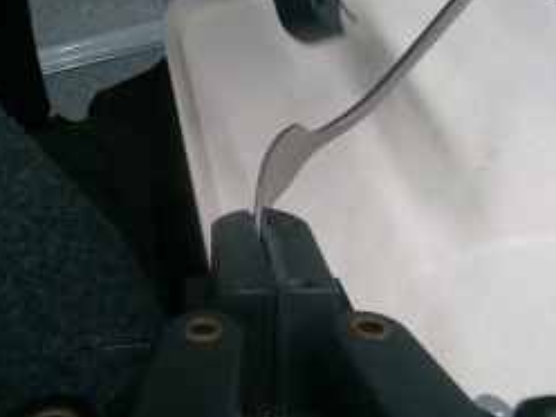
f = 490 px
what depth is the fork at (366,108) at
24.1 centimetres
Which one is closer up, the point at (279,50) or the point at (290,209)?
The point at (290,209)
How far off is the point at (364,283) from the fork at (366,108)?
8.7 centimetres
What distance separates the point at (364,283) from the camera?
20.2 centimetres
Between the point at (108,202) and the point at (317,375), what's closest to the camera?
The point at (317,375)
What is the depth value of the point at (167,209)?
28.2 centimetres
